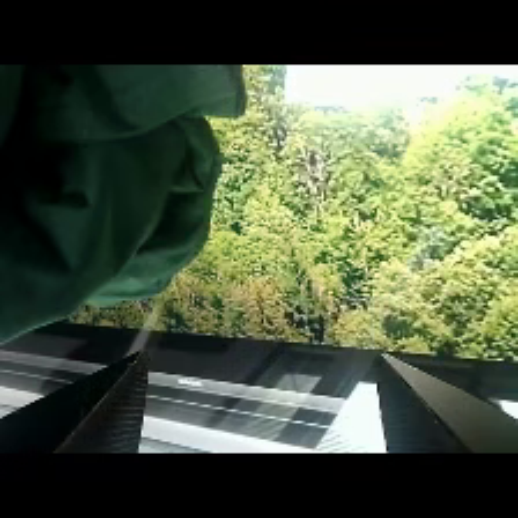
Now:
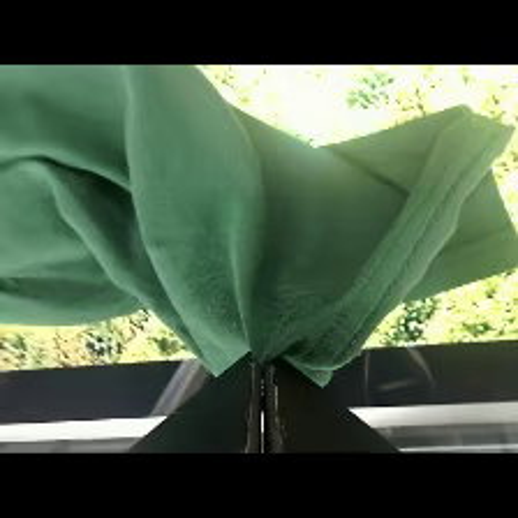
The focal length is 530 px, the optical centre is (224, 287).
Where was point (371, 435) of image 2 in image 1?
on the gripper
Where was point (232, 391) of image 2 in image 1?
on the gripper
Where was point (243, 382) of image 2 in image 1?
on the gripper
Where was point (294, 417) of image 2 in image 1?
on the gripper
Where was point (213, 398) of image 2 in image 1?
on the gripper
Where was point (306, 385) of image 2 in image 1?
on the gripper
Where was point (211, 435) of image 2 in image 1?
on the gripper
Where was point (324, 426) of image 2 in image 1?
on the gripper
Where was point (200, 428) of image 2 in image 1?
on the gripper
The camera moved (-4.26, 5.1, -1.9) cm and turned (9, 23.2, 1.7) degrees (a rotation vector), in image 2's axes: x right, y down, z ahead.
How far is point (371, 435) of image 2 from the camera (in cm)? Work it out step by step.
Match in image 1: it moves with the camera, so can't triangulate
Depth ≈ 11.0 cm
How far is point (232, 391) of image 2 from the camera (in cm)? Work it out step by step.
Match in image 1: it moves with the camera, so can't triangulate
Depth ≈ 13.2 cm
